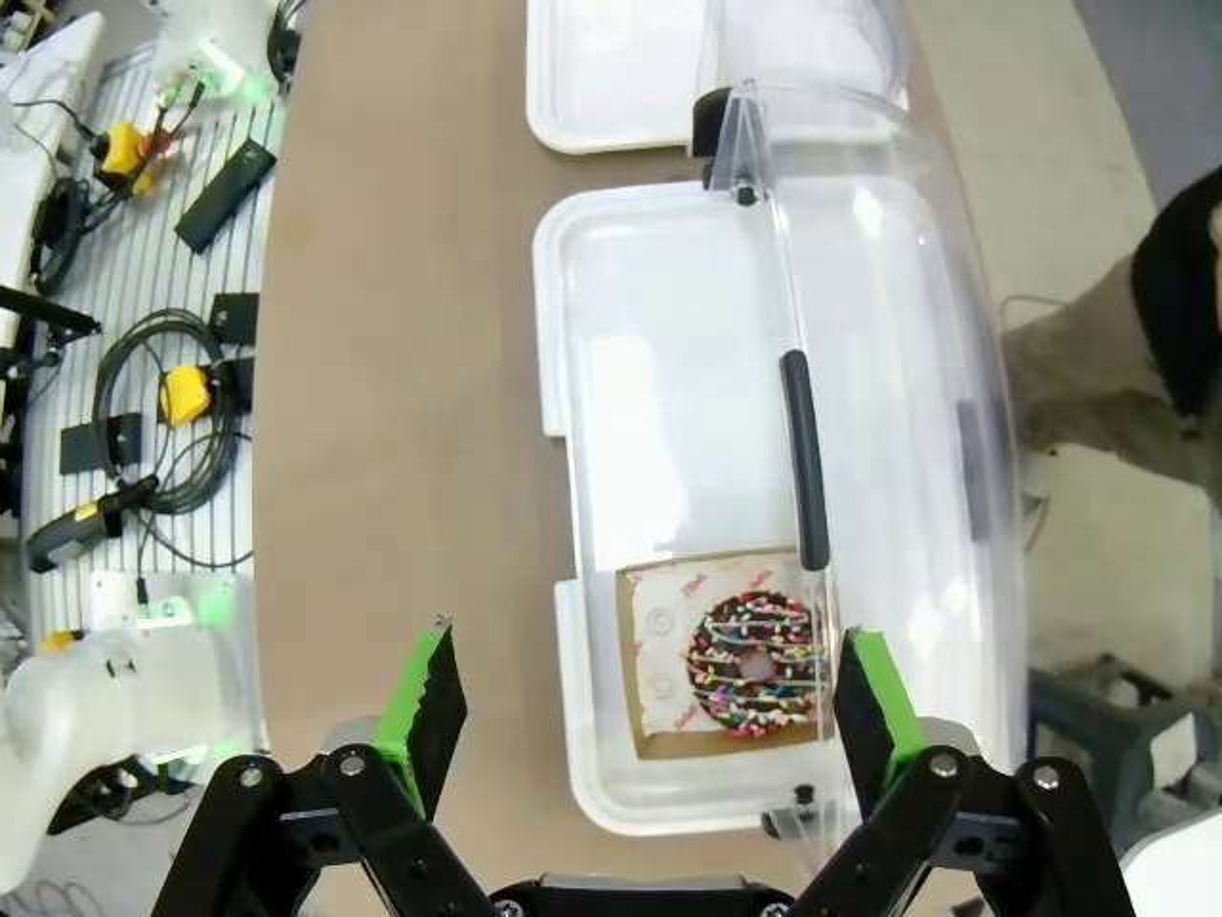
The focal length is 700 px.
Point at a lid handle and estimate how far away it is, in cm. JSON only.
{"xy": [795, 371], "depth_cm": 28.6}
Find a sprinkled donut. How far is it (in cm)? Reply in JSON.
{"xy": [757, 648], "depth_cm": 42.5}
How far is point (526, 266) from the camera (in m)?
0.51
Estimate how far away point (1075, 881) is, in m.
0.06
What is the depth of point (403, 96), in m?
0.54
